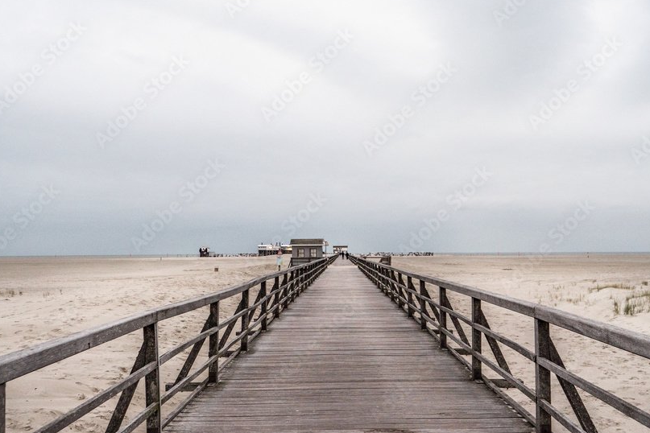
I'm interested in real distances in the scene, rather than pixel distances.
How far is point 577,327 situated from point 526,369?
6657 mm

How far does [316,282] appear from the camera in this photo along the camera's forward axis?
66.0ft

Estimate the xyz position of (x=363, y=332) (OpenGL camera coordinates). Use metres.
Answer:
(0.73, -2.19, -7.88)

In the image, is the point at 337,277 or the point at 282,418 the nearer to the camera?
the point at 282,418

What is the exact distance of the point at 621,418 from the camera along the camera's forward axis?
19.4 feet

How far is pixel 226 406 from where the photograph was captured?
4.16m

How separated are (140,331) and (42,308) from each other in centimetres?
497

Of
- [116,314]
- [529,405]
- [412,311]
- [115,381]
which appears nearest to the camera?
[529,405]

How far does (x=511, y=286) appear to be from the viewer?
2243cm

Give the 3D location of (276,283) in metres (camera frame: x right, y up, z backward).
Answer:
(-1.03, -1.47, -9.31)

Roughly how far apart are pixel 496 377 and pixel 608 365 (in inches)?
94.5

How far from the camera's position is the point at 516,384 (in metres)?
3.59

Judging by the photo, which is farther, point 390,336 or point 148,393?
point 390,336

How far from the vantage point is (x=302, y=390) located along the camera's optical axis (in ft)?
15.2

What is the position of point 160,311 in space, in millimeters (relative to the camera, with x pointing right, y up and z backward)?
(-1288, -763, -3453)

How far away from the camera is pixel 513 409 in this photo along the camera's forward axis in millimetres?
3809

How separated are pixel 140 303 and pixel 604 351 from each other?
13.7 meters

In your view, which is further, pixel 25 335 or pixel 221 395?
pixel 25 335

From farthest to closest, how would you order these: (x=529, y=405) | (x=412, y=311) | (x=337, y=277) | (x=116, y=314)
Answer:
(x=337, y=277), (x=116, y=314), (x=412, y=311), (x=529, y=405)

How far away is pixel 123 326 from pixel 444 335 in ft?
15.7

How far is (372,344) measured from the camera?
6.85m

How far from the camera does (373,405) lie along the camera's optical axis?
4092mm

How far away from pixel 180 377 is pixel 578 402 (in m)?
3.39
